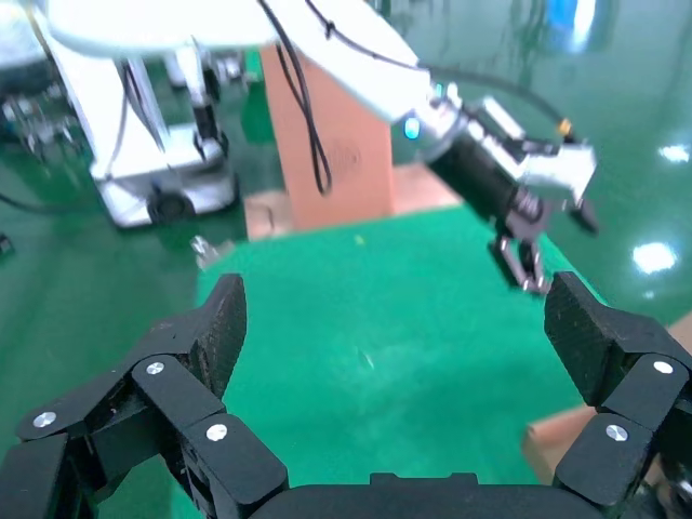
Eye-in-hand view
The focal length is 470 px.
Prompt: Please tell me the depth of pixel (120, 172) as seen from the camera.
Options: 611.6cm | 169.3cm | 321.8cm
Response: 169.3cm

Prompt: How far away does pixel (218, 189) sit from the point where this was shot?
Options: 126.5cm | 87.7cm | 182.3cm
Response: 182.3cm

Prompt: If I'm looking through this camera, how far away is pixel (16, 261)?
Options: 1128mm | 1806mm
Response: 1806mm

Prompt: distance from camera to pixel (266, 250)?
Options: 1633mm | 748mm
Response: 748mm

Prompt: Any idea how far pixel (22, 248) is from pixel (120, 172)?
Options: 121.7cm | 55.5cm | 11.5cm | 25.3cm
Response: 55.5cm

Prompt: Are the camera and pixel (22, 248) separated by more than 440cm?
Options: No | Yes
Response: No

